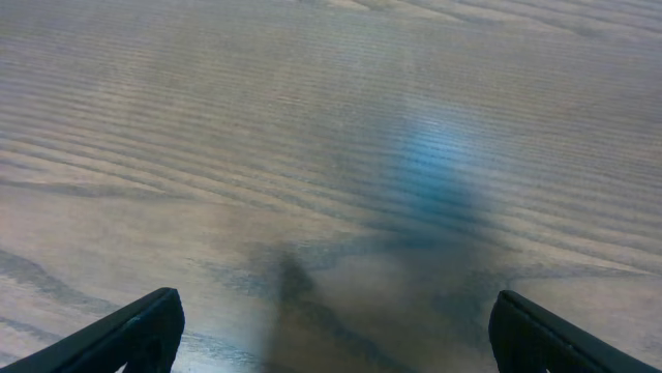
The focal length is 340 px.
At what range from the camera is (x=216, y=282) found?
0.574 ft

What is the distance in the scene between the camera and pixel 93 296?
0.172m

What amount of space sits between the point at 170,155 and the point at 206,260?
0.241 feet

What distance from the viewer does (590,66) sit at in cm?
23.8

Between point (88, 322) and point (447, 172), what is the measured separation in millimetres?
209

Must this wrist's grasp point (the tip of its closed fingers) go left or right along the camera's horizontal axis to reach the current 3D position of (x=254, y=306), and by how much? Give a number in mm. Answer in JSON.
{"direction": "left", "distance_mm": 39}

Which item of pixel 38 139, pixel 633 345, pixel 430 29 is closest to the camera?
pixel 633 345

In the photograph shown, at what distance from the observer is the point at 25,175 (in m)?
0.204

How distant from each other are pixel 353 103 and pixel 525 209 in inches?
4.87

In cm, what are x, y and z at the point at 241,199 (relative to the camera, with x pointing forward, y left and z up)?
(19.5, 5.4, -0.7)

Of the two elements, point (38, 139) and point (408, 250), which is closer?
point (408, 250)

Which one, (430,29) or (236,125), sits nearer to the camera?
(236,125)

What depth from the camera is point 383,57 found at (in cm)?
24.3

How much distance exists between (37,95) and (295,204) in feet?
0.659

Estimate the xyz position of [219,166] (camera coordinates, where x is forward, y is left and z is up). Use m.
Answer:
(0.205, 0.070, 0.013)

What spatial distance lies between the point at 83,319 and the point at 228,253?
77 millimetres

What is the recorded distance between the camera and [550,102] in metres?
0.224

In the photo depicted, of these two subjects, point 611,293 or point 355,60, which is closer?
point 611,293

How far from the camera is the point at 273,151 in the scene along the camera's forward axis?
0.209 m

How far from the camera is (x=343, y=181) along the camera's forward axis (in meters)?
0.199

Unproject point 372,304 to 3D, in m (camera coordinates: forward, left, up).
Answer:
(0.170, -0.020, -0.059)

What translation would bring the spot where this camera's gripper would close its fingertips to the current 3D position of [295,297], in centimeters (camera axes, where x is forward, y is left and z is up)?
(7.6, 1.9, -2.3)

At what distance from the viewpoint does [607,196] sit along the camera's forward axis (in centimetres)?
19.4

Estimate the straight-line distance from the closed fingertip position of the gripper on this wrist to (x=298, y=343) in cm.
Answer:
8.1

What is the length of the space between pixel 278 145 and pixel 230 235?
63mm

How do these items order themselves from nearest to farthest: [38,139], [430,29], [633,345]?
[633,345], [38,139], [430,29]

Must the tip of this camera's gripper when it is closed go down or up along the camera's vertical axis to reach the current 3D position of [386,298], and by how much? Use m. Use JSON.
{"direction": "down", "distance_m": 0.023}
